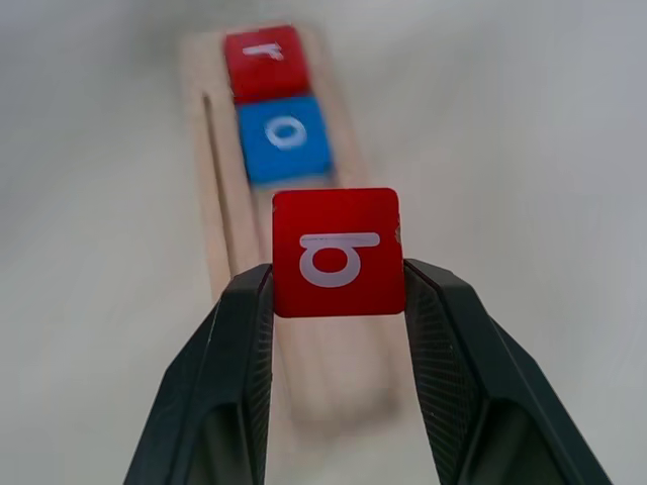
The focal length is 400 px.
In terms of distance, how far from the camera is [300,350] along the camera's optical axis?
5.32 inches

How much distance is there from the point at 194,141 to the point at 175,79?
33 mm

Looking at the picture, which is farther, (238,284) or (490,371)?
(238,284)

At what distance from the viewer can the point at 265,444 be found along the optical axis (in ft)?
0.250

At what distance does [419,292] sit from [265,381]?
0.121ft

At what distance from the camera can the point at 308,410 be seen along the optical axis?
12.8 cm

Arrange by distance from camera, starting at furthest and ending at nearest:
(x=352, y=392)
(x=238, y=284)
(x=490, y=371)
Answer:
(x=352, y=392) → (x=238, y=284) → (x=490, y=371)

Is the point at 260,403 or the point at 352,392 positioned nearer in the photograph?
the point at 260,403

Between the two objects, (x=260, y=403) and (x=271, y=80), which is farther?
(x=271, y=80)

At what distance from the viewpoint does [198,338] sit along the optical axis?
0.068 metres

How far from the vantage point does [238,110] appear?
0.155 m

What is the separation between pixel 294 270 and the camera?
3.85 inches

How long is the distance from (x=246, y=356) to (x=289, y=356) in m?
0.074

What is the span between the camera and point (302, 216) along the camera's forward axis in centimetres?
10.3

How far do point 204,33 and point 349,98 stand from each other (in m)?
0.072

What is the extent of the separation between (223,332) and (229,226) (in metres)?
0.083

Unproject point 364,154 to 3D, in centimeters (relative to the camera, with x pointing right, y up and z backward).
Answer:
(1.8, 3.5, -15.8)

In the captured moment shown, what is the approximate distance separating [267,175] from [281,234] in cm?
5.1

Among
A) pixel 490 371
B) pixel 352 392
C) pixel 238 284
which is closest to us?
pixel 490 371

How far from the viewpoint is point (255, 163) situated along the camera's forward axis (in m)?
0.146

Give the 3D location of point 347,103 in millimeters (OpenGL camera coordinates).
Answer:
(12, 58, -166)

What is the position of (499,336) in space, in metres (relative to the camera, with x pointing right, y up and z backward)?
(0.030, -0.016, -0.065)

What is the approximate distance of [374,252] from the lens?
0.098 m
